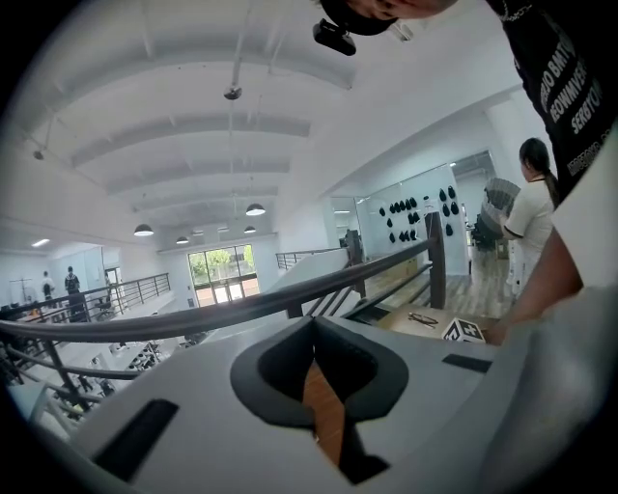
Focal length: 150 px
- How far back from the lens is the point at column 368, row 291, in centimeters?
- 304.4 centimeters
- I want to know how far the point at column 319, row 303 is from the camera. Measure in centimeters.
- 215.6 centimeters
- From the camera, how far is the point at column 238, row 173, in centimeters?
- 358.6 centimeters
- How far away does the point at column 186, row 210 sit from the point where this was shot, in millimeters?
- 4588 millimeters
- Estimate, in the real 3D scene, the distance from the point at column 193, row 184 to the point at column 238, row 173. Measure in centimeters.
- 155.8 centimeters
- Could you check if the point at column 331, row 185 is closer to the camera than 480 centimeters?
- Yes
